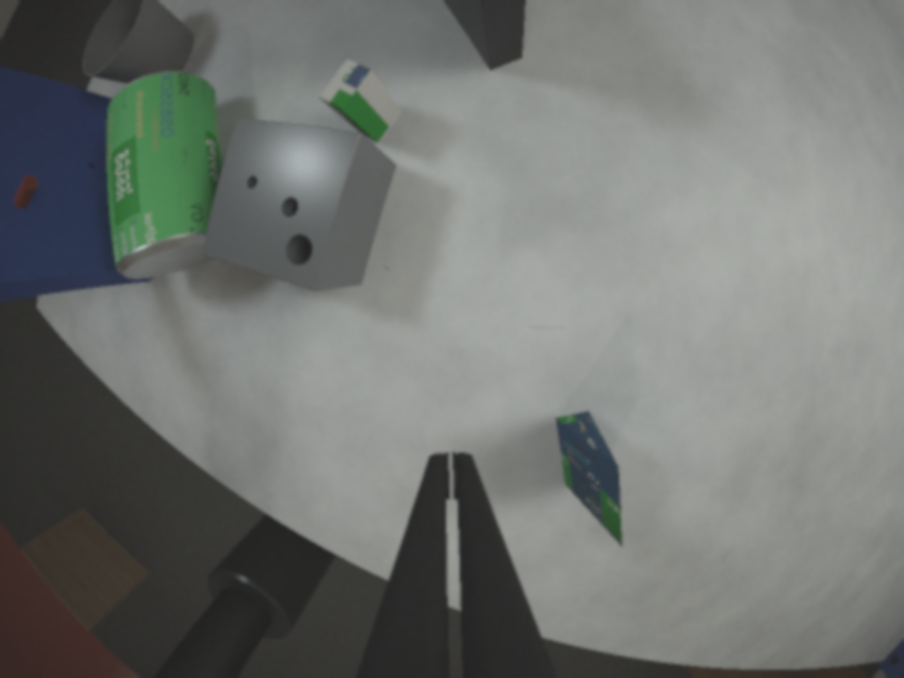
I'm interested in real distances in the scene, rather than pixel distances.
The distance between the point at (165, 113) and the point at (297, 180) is 10.1 centimetres.
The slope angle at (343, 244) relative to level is 90°.
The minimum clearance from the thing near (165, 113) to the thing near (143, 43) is 4.0 centimetres.
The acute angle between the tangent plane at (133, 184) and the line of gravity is 74°.
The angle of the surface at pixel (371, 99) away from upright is 0°.
